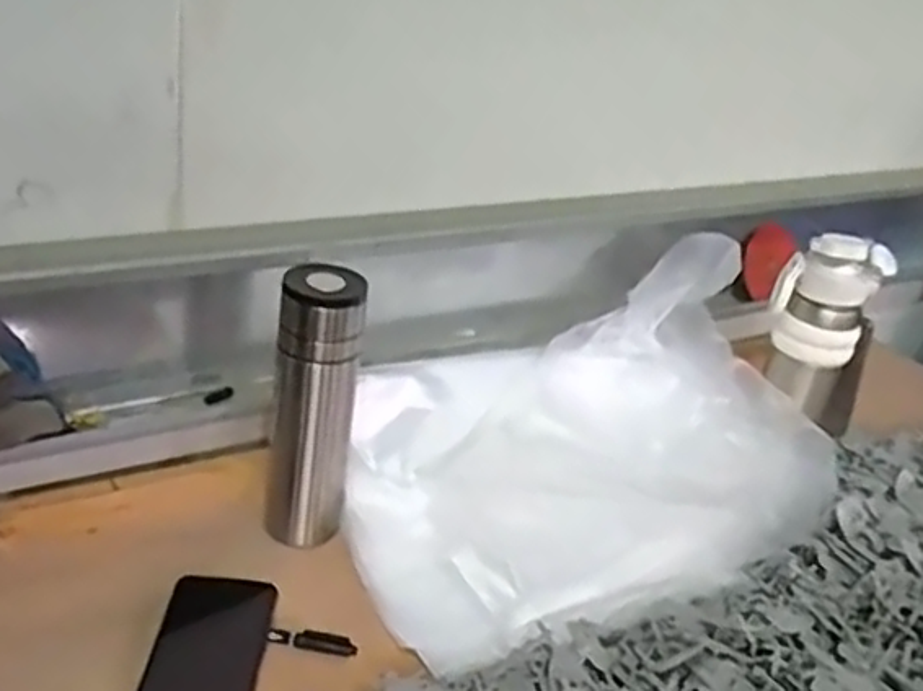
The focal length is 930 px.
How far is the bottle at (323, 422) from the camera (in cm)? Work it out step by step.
Edges: (326, 263), (303, 547)
True span ≈ 23.2 cm
Apparent span = √((326 - 303)² + (547 - 263)²) = 285 px
Depth = focal length × true span / apparent span = 930 × 23.2 / 285 = 75.7 cm
